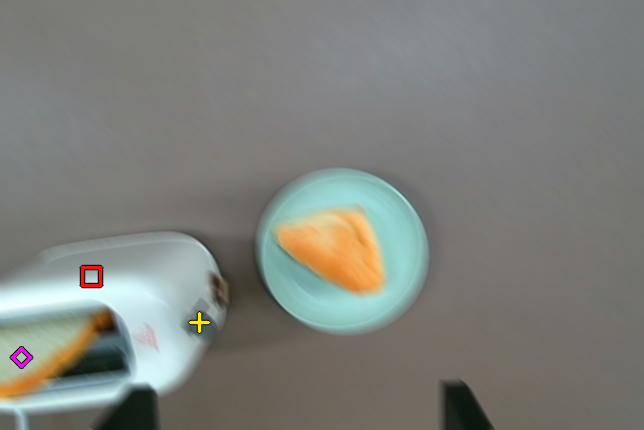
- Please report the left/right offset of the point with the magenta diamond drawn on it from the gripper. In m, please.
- Left: 0.262 metres
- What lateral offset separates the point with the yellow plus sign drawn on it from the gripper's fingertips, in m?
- Left: 0.122 metres
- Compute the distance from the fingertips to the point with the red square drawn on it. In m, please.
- 0.382 metres
